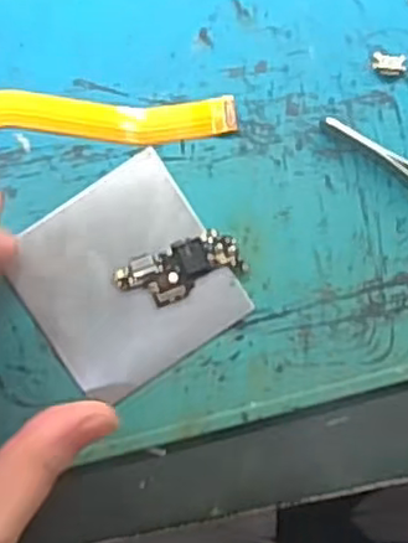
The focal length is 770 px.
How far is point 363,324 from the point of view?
27.6 cm

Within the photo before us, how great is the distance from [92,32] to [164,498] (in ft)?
0.540

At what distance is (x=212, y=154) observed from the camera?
0.280m

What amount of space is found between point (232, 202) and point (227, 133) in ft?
0.079

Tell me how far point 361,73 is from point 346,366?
0.102 m

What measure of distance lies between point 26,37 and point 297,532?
40.2 centimetres

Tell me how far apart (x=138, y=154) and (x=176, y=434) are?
0.325 feet

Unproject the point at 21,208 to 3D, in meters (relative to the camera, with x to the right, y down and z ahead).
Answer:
(-0.064, -0.020, 0.274)

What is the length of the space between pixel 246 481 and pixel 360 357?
6.1 centimetres

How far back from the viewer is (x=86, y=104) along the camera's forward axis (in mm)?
280

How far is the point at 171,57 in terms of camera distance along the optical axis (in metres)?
0.284

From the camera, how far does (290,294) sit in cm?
27.5

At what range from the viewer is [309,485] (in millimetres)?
271

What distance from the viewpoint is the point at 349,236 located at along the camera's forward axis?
279 mm

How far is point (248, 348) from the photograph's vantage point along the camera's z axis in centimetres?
27.3

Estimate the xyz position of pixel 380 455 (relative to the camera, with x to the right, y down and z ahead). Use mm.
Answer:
(64, 67, 273)

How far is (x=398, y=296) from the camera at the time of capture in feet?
0.911

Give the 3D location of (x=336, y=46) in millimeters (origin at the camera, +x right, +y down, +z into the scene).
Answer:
(46, -75, 285)
